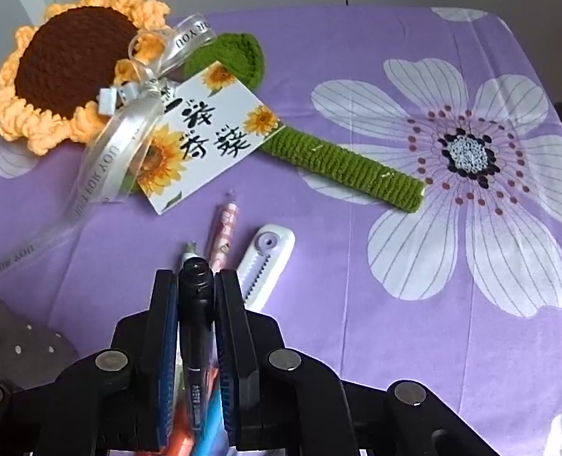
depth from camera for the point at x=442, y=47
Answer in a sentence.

The range from the camera to the point at x=442, y=47 is 36.6 cm.

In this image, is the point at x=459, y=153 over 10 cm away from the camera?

Yep.

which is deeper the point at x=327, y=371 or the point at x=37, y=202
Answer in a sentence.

Of the point at x=327, y=371 and the point at x=37, y=202, the more remote from the camera is the point at x=37, y=202.

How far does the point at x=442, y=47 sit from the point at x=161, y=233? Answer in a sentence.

Measured point to point, the point at x=161, y=233 and the point at x=442, y=47 are 32.3 cm apart.

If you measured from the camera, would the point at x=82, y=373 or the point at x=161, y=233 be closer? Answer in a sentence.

Of the point at x=82, y=373 and the point at x=161, y=233, nearest the camera position is the point at x=82, y=373.

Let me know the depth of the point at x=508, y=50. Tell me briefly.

The depth of the point at x=508, y=50 is 35.5 cm.

